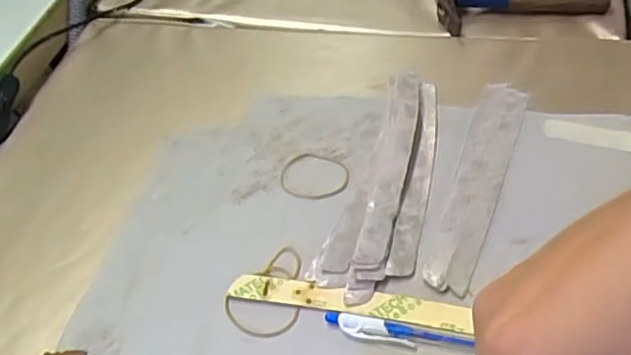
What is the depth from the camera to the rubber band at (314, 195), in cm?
48.1
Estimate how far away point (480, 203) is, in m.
0.458
